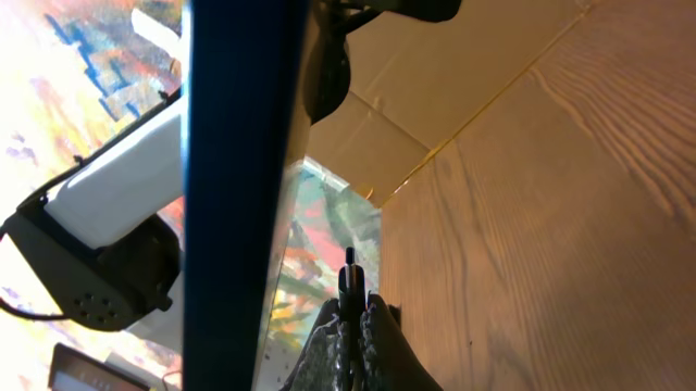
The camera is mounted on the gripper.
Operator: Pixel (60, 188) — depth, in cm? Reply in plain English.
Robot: I'd estimate 24.4 centimeters.
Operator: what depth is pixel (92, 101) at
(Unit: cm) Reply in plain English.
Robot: It's 87.6 centimeters away.
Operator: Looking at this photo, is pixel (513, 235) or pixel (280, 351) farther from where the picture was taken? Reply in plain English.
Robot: Pixel (513, 235) is the more distant one.
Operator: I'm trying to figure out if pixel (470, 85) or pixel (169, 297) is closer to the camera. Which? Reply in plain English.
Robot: I'd say pixel (169, 297).
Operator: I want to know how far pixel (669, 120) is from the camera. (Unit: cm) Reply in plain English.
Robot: I'd say 38.0 centimeters.
